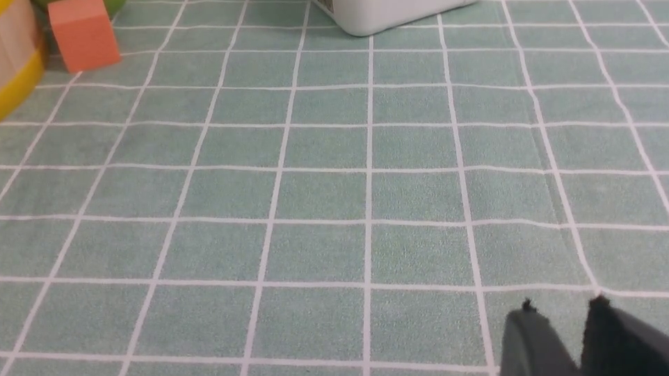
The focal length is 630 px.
larger camera distance the surface at x=449, y=147 or the surface at x=516, y=262:
The surface at x=449, y=147.
the surface at x=247, y=83 z distance from camera:
40 cm.
the surface at x=231, y=11 distance from viewpoint:
48 cm.
more distant of the surface at x=435, y=80 / the surface at x=538, y=252:
The surface at x=435, y=80.
the surface at x=33, y=347 depth value:
26 cm.
the surface at x=247, y=83 ↔ the surface at x=435, y=80 distance:
12 cm.
3D distance between the surface at x=231, y=11 and the surface at x=538, y=252:
30 cm.
